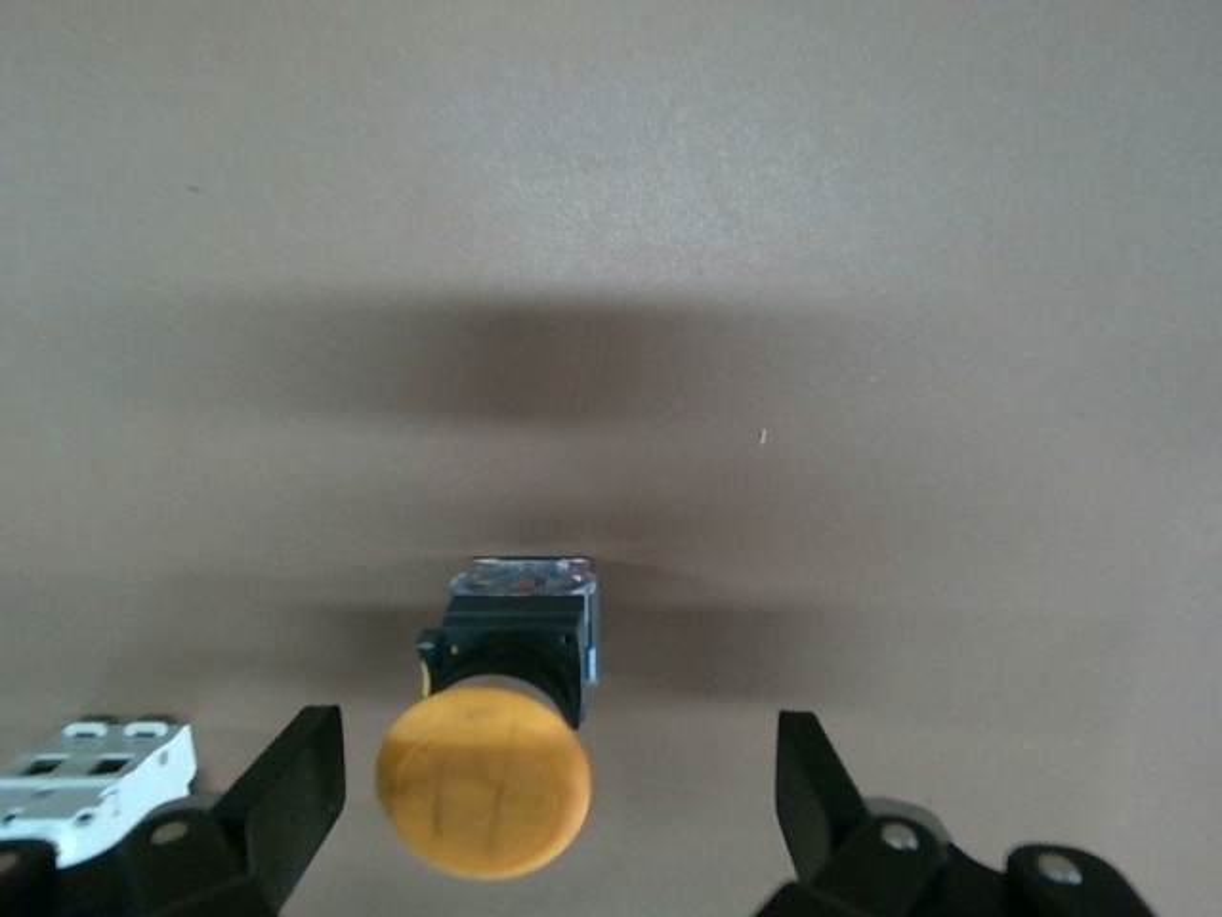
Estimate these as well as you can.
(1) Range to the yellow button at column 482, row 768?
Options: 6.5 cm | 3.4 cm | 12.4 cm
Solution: 12.4 cm
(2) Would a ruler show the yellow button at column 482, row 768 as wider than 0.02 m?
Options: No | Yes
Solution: Yes
